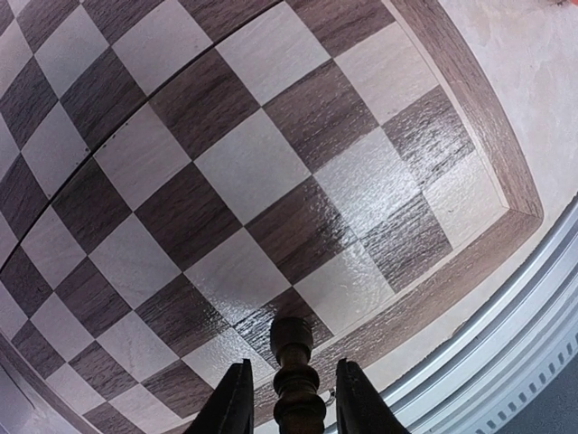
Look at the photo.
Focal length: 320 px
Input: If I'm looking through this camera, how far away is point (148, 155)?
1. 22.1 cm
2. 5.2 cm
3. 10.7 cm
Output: 3.
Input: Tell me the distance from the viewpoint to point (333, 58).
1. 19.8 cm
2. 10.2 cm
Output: 2.
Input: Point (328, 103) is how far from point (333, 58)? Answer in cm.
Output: 1.7 cm
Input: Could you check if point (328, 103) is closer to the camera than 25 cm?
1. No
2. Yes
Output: 2.
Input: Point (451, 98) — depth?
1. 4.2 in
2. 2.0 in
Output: 1.
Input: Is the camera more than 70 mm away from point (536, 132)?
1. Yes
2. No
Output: 1.
